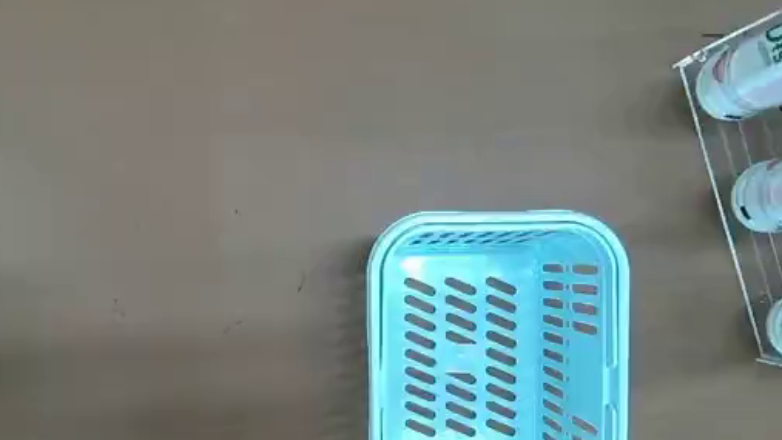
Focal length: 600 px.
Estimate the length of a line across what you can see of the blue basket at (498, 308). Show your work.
Actual size: about 19.8 cm
Opposite edges: (370, 385), (626, 385)
Apparent size = 626 - 370 = 256 px
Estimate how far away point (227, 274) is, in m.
0.616
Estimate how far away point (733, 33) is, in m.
0.594
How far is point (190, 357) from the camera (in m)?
0.619
